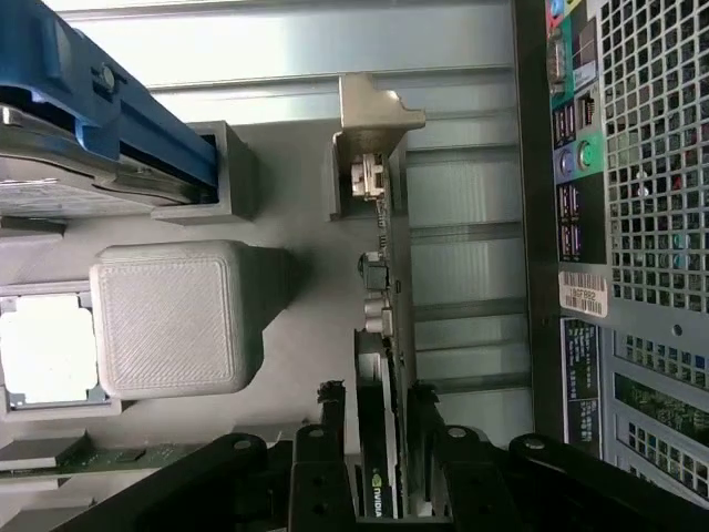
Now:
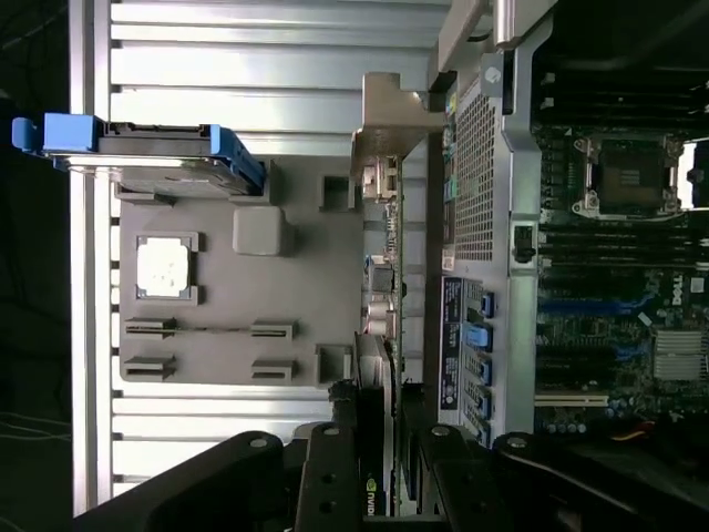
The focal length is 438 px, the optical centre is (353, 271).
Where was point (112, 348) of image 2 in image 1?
out of view
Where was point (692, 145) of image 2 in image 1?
out of view
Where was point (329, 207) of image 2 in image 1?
[347, 213]
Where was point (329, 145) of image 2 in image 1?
[335, 101]
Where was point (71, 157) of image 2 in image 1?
out of view
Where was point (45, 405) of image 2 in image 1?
hidden
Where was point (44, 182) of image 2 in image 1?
out of view
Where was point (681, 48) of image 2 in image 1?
out of view
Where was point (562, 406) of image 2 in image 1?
out of view
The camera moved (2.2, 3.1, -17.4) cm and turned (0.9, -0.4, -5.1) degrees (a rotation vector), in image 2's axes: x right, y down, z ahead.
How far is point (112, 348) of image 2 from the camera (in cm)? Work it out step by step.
Match in image 1: out of view, so can't triangulate
Depth ≈ 40.0 cm
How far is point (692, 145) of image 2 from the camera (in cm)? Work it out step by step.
Match in image 1: out of view, so can't triangulate
Depth ≈ 37.0 cm
